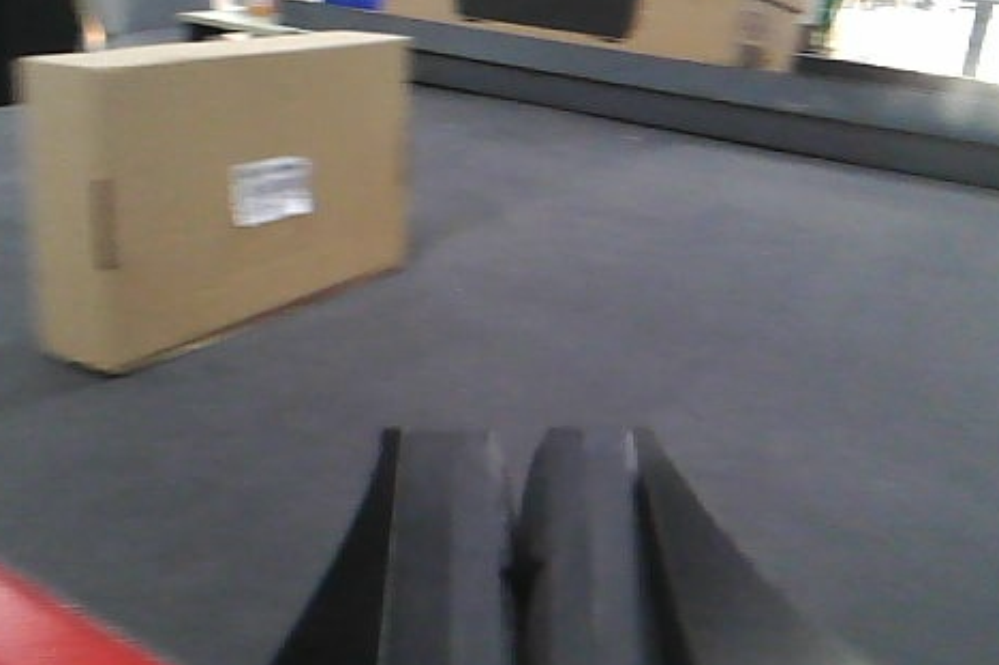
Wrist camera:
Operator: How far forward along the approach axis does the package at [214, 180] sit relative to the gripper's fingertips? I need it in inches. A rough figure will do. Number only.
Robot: 16
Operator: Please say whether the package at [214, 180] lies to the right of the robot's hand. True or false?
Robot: False.
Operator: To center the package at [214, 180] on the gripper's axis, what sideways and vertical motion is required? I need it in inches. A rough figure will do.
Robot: left by 6 / down by 4
